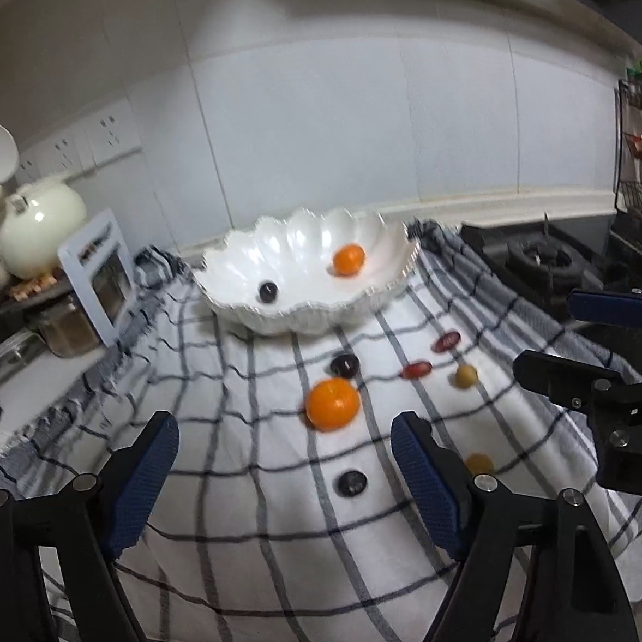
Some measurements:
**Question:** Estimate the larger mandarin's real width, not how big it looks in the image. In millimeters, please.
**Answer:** That'd be about 47 millimetres.

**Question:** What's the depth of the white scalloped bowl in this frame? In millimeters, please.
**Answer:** 326 millimetres from the camera.

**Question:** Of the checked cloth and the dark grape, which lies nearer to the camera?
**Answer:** The checked cloth, it seems.

